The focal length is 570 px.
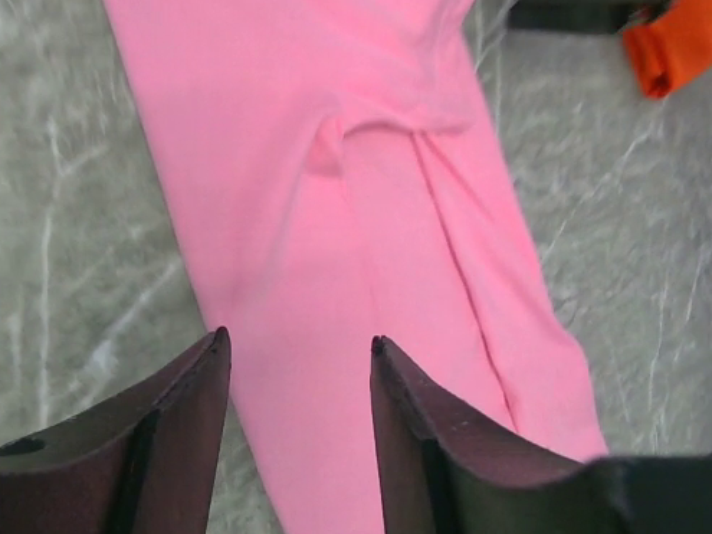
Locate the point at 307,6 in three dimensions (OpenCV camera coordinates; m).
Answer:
(-0.030, -0.161, 0.349)

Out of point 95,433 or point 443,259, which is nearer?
point 95,433

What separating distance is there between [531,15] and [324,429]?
1.099 feet

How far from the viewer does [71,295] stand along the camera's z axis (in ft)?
0.883

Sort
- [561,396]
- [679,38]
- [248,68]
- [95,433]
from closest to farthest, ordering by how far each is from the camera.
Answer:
[95,433], [248,68], [561,396], [679,38]

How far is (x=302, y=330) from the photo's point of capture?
33.6 cm

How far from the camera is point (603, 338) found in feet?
1.609

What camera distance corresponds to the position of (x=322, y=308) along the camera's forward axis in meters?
0.344

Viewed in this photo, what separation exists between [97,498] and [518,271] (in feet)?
1.331

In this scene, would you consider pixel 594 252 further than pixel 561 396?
Yes

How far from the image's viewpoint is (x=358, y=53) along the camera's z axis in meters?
0.366

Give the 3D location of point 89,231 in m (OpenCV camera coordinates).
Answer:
(-0.134, -0.018, 0.275)

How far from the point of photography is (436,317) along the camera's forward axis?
391 mm

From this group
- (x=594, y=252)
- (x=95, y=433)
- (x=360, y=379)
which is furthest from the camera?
(x=594, y=252)

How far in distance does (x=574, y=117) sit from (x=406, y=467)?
18.14 inches

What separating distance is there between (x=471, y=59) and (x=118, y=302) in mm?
303

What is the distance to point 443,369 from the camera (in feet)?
1.289

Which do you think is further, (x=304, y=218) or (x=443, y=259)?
(x=443, y=259)

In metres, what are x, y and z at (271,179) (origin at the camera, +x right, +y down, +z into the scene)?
(-0.050, -0.051, 0.329)

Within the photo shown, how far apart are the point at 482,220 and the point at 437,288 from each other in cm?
6.6

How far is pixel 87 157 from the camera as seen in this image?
0.277 metres

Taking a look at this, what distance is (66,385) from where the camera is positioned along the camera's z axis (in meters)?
0.265

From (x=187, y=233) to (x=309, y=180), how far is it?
84 millimetres
